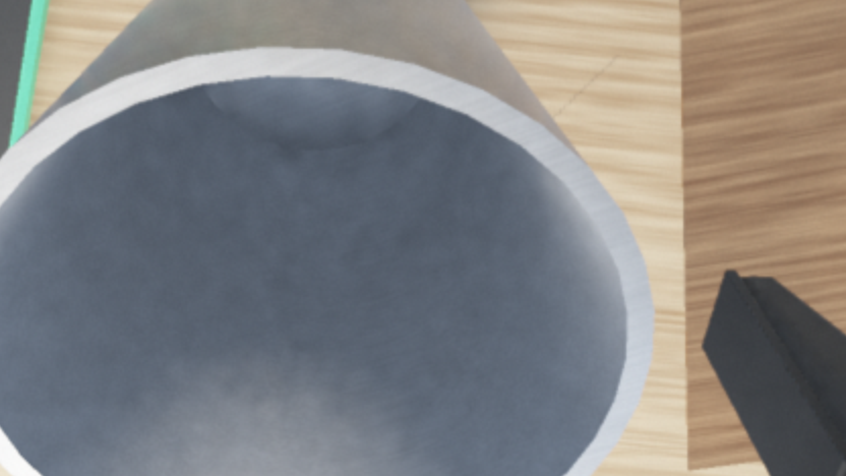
Q: In the approach direction, what's the distance between the fingertips and the cup? Roughly is fine.
A: ~5 centimetres.
Q: Figure out whether point (x=139, y=208) lies left or right of the hand.
A: Left.
Q: pointing line of jaws within 2 centimetres of the cup
Answer yes or no.
A: No.
Q: Looking at this photo, what's the depth of point (x=139, y=208)? Roughly is fine.
A: ~16 centimetres.
